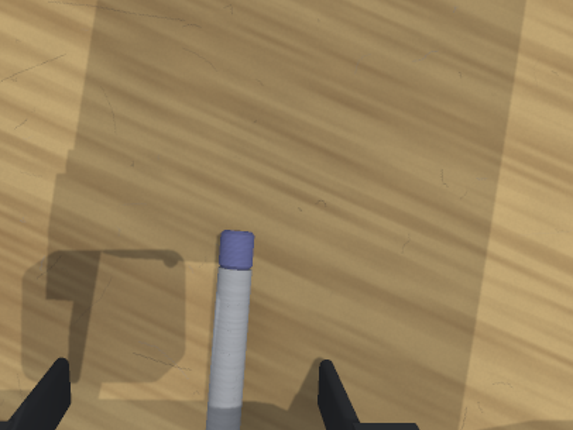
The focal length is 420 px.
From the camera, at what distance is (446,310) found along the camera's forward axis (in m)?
0.134

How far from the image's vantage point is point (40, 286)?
0.398 ft

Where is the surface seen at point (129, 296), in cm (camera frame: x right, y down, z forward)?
(-5.0, 2.6, 12.4)

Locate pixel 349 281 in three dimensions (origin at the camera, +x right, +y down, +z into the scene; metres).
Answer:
(0.018, 0.020, 0.131)

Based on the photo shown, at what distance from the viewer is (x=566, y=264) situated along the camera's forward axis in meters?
0.138

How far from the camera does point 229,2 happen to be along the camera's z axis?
12.9 centimetres

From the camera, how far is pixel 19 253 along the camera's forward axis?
0.396 feet

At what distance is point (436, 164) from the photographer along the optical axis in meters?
0.135

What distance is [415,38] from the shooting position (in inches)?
5.32

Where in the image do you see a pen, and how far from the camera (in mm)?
(227,358), 117 mm

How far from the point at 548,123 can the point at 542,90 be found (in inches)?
0.39

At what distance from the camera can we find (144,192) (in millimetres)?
125
